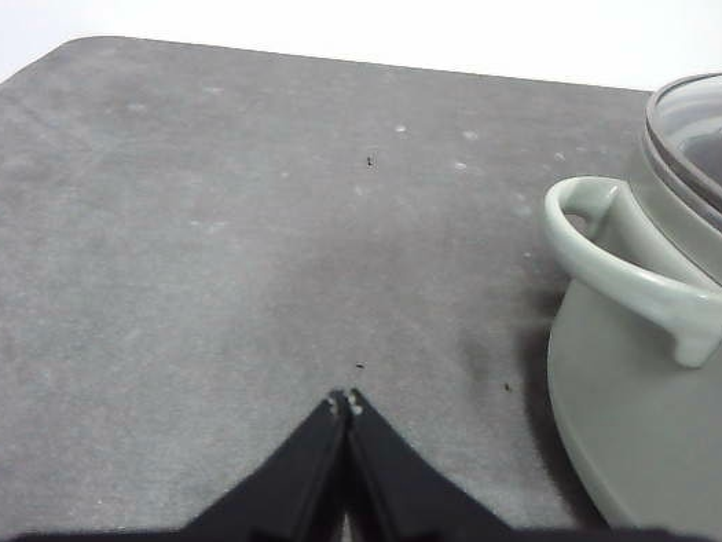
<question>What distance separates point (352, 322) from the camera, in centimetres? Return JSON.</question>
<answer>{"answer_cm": 33.7}</answer>
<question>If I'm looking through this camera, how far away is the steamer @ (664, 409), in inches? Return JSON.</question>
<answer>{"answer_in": 7.7}</answer>
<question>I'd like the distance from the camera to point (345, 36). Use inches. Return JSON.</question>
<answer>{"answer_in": 28.1}</answer>
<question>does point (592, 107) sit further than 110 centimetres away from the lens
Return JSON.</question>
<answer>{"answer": false}</answer>
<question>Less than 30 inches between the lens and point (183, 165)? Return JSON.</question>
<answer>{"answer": true}</answer>
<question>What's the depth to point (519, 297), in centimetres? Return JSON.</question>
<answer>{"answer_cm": 37.0}</answer>
